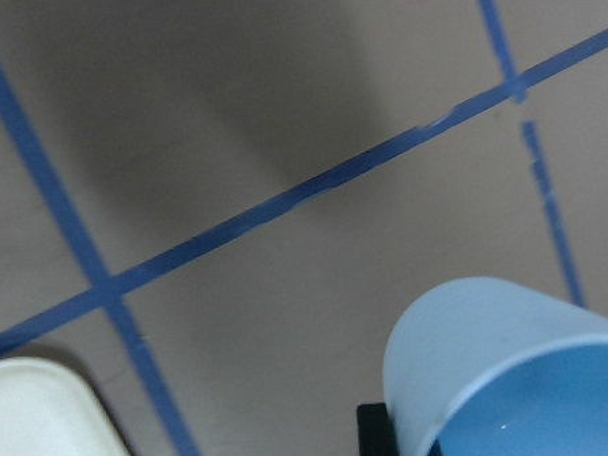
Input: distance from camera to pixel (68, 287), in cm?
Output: 29.8
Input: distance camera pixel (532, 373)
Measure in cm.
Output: 19.7
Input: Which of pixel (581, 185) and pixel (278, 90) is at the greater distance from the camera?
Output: pixel (581, 185)
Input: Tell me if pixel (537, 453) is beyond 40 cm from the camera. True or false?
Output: False.
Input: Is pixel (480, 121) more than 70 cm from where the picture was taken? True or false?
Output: False.
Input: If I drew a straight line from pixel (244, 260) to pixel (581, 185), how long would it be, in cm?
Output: 21.3
